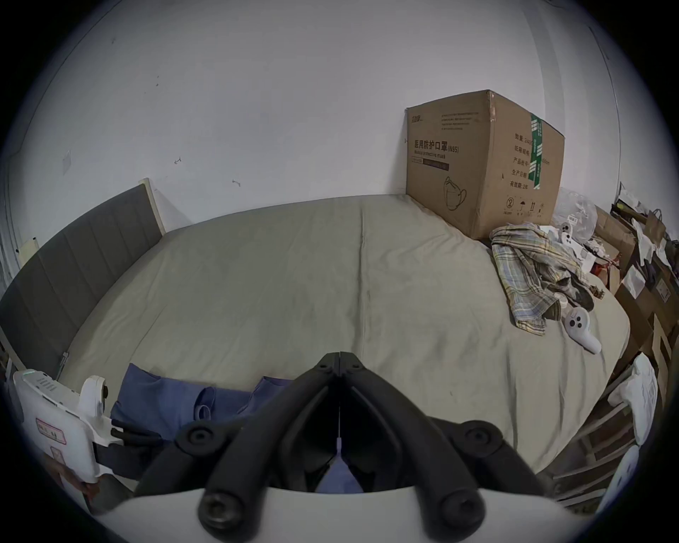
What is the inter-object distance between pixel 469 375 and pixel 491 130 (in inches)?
24.57

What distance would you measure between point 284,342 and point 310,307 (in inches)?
3.36

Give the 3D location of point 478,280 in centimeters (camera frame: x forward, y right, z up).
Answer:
(39.6, 32.4, -1.9)

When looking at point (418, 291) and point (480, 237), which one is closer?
point (418, 291)

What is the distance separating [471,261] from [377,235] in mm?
285

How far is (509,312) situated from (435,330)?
18.7 cm

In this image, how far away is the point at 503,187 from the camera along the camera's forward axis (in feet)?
1.534

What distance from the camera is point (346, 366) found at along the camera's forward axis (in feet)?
0.288

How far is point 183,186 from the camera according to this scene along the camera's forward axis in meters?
0.843

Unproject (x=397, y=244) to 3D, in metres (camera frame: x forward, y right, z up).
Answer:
(0.547, 0.164, 0.077)

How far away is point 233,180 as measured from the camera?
0.895 metres

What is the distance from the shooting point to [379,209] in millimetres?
811

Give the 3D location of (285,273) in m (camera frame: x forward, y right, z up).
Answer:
(0.462, -0.127, -0.005)

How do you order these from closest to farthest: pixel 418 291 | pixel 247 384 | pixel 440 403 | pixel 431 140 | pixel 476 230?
pixel 440 403
pixel 247 384
pixel 418 291
pixel 476 230
pixel 431 140

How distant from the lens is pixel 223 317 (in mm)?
351

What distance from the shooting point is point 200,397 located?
0.196 metres

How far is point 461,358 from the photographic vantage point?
0.250 metres

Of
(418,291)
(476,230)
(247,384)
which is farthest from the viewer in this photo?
(476,230)

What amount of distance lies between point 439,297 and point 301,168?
2.923ft

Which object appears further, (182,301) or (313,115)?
(313,115)

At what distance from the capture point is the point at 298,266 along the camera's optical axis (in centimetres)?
48.5

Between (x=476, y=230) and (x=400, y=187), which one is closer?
(x=476, y=230)

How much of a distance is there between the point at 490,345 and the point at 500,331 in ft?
0.150
